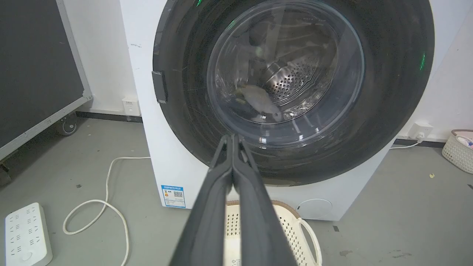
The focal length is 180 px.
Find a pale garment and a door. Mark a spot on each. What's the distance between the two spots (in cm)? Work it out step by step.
Pale garment: pixel (258, 101), depth ~ 42.7 cm
Door: pixel (388, 92), depth ~ 31.8 cm
Difference in the image plane ~ 22.4 cm
Depth difference = 42.7 - 31.8 = 10.9 cm
Total distance = sqrt(difference in the image plane**2 + depth difference**2) = sqrt(22.4**2 + 10.9**2) = 24.9 cm
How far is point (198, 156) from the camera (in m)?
0.430
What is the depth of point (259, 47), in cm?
35.7
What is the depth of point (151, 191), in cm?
70.1
